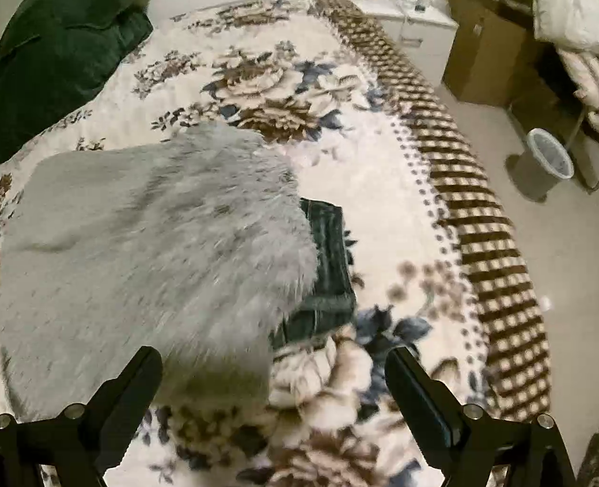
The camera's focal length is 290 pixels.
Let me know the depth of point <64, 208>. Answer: 19.0cm.
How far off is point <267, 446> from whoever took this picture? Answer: 28.3cm.
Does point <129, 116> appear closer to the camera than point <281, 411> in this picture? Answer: No.
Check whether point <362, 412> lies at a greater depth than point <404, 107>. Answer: No.
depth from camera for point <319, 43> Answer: 62.9cm.
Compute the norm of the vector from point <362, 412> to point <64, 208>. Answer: 37.8cm.
